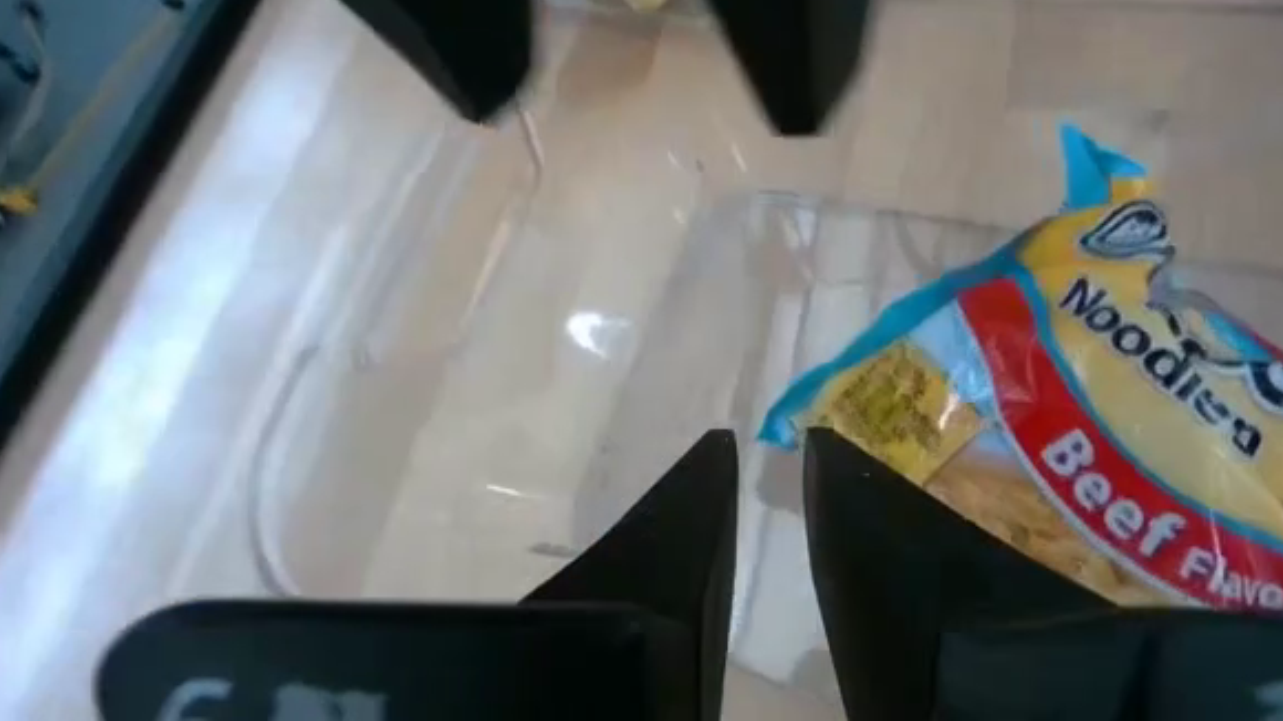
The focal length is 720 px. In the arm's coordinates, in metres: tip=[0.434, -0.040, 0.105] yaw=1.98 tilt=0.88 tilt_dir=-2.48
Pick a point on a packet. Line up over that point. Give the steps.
Packet: pixel (1171, 458)
Going straight down, the gripper lands at: (852, 572)
Error right in the image ≈ 0.069 m
Error up in the image ≈ 0.008 m
Image right, in the arm's axes = (cos(yaw), sin(yaw)) = (cos(1.98), sin(1.98)) = (-0.398, 0.917)
Image up, in the arm's axes = (-sin(yaw), cos(yaw)) = (-0.917, -0.398)
Move = error right × image right + error up × image up = 0.069 × (-0.398, 0.917) + 0.008 × (-0.917, -0.398) = (-0.035, 0.060) m
New position = tip + move = (0.434, -0.040) + (-0.035, 0.060) = (0.399, 0.020) m
Length of the move = √((-0.035)² + 0.060²) = 0.069 m
Lined up before the move (within 0.02 m)? 0.069 ≥ 0.02, so no
